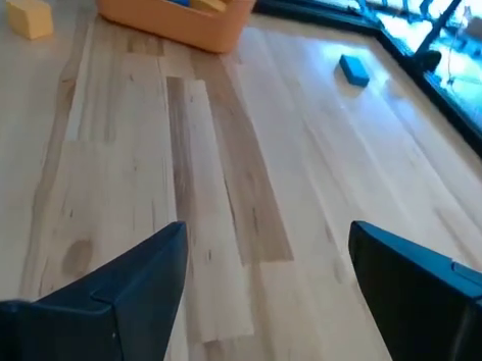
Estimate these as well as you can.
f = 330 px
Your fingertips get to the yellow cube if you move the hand 9 inches to the left, 4 inches up and 11 inches forward.
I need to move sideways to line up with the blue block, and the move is 6 inches to the right.
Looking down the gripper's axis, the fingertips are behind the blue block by 16 inches.
